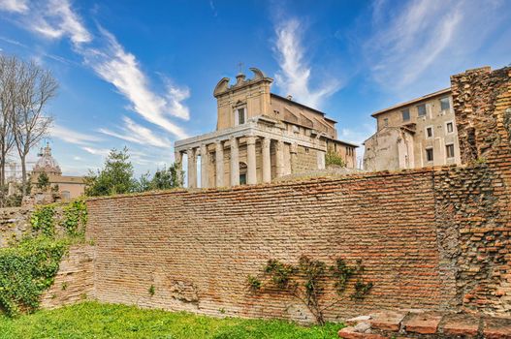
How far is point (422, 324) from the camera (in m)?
3.186
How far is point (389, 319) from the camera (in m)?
3.340
